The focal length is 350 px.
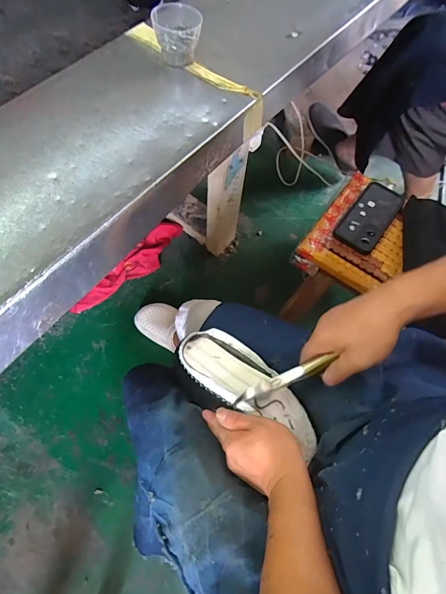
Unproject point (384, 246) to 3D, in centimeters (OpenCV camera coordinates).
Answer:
(30.8, -9.5, 67.5)

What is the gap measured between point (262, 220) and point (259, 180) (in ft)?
0.880

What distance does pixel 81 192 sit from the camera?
1.293ft

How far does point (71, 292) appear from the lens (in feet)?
1.216

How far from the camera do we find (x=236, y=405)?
0.432m

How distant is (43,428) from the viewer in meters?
0.927

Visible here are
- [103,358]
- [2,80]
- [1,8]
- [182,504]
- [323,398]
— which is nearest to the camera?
[182,504]

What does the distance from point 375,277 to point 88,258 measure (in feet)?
1.642

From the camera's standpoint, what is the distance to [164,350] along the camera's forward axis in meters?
1.033

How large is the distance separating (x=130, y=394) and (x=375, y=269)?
0.485 m

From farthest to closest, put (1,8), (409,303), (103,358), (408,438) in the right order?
(103,358), (1,8), (409,303), (408,438)

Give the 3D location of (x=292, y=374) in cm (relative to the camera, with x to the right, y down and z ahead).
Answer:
(8.3, 9.2, 41.9)

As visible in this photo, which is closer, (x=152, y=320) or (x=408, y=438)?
(x=408, y=438)

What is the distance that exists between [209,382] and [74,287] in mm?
196

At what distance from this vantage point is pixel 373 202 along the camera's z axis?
2.274 ft

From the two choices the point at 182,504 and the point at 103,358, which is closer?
the point at 182,504

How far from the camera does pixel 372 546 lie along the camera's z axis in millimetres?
270

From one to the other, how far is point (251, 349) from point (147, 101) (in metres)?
0.349

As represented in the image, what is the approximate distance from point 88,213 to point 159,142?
12.6cm

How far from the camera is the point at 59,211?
0.382 metres

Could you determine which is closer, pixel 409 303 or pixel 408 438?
pixel 408 438

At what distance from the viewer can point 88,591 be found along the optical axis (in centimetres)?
80.4

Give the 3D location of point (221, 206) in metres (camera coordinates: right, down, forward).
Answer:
(-0.003, -0.236, 0.922)
